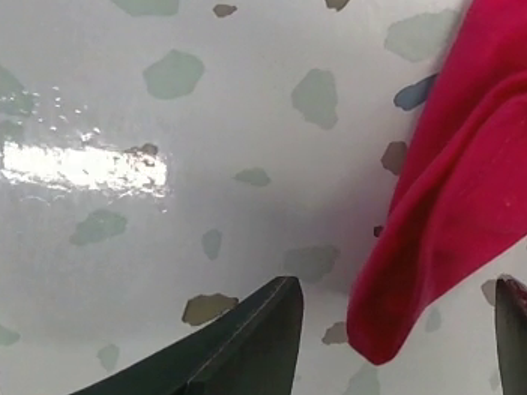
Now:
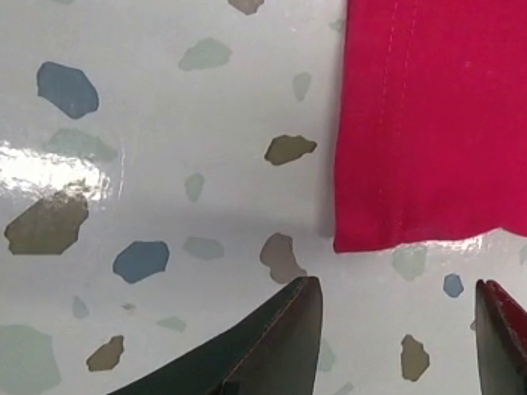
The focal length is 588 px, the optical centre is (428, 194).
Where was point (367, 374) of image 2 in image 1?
out of view
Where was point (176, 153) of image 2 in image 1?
[85, 328]
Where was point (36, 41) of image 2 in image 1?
out of view
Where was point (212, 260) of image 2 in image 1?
out of view
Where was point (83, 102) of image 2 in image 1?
out of view
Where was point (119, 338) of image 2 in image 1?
out of view
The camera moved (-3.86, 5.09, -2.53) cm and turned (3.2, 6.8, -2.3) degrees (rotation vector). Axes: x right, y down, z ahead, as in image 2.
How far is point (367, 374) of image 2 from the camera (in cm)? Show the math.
In image 1: out of view, so can't triangulate
Estimated depth ≈ 20.7 cm
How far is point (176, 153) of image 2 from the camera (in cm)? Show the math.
In image 1: (85, 328)
Lens distortion: small
Corrected for the turn = (85, 328) rotated by (-3.2, -6.8, 2.3) degrees = (-29, 359)
Disparity in y = 359 - 153 = 206 px
Pixels from centre = 359 - 194 = 165 px
Depth = (focal length * move down - pixels from centre * move ahead) / disparity = (588 * 5.09 - 165 * (-2.53)) / 206 = (2992.92 - (-417.45)) / 206 = 3410.37 / 206 = 16.6 cm
